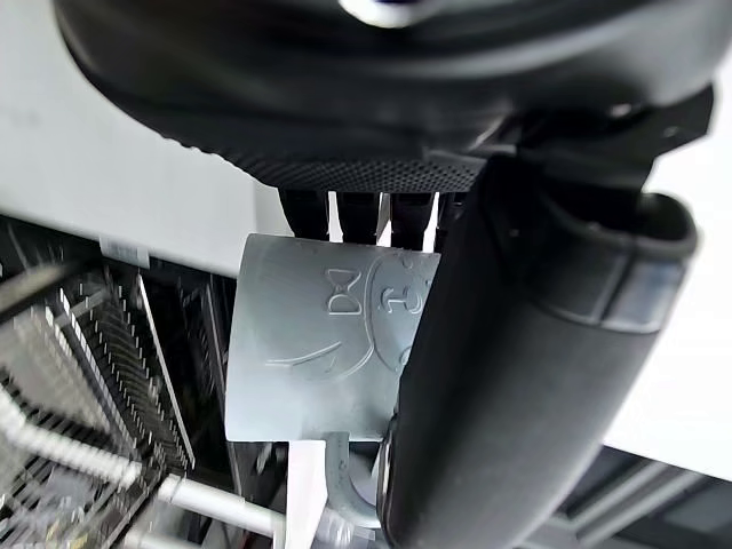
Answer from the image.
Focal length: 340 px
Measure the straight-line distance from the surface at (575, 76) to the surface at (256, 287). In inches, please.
Around 3.5 in
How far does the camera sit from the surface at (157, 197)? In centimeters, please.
Around 31.8 cm
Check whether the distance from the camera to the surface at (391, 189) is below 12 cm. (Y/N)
Y
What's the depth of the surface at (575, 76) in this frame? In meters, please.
Around 0.040 m
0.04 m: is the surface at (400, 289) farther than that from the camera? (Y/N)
Y
